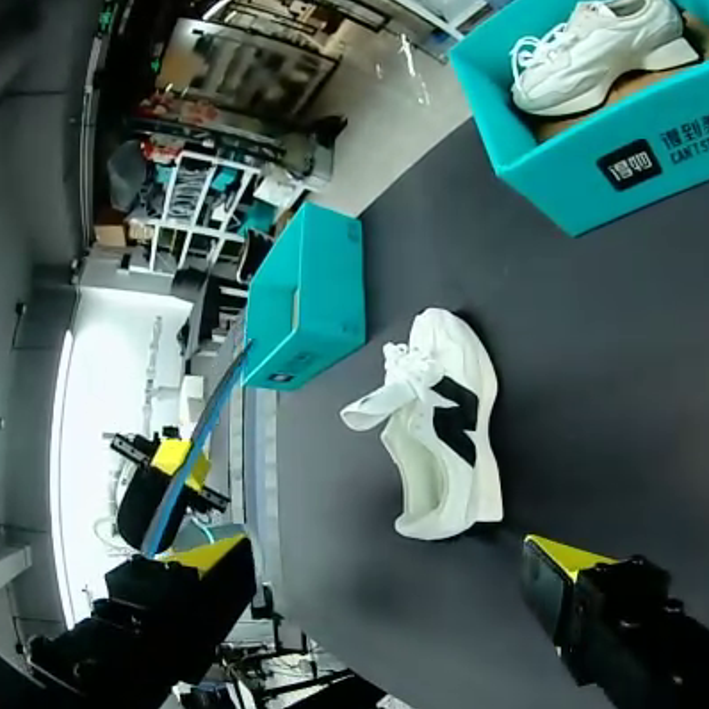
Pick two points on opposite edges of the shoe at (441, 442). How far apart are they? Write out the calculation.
Actual size: about 23.6 cm
Edge pixels: (395, 345), (480, 521)
Size in pixels = sqrt((480 - 395)^2 + (521 - 345)^2) = 195 px
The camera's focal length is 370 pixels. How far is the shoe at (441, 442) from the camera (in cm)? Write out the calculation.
Distance = focal length * actual size / size in pixels = 370 * 23.6 / 195 = 44.8 cm
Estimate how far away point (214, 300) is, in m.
3.348
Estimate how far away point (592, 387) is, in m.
0.339
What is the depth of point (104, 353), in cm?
361.6
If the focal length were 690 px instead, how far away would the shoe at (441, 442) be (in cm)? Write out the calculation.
Distance = focal length * actual size / size in pixels = 690 * 23.6 / 195 = 83.5 cm
